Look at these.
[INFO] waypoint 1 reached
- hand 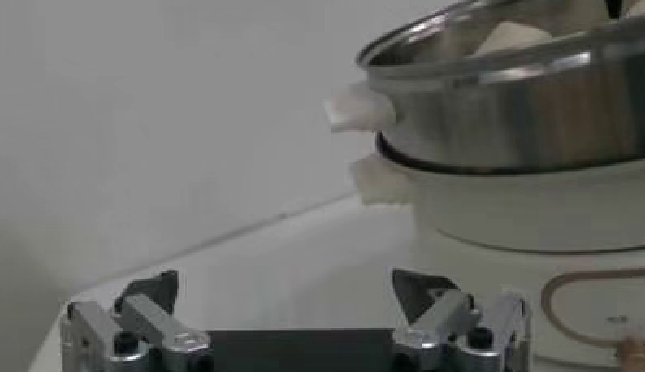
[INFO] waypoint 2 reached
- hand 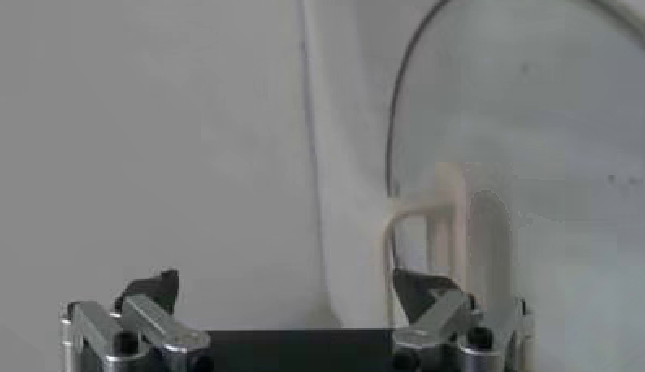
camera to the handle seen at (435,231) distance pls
Approximately 365 millimetres

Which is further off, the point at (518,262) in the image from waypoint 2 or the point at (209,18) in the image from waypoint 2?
The point at (209,18) in the image from waypoint 2

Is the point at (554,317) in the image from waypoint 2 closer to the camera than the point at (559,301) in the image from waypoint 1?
Yes

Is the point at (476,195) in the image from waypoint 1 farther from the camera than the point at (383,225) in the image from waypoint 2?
No

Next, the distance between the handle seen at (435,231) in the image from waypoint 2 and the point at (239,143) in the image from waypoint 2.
Approximately 328 millimetres

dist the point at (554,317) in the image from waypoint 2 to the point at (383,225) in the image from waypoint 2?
Approximately 205 millimetres

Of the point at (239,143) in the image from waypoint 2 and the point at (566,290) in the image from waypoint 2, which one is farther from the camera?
The point at (239,143) in the image from waypoint 2

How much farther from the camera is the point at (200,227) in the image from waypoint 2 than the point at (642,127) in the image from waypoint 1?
361 millimetres

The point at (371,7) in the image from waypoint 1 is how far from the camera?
Approximately 678 millimetres

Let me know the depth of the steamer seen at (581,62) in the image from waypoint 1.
Approximately 278 millimetres

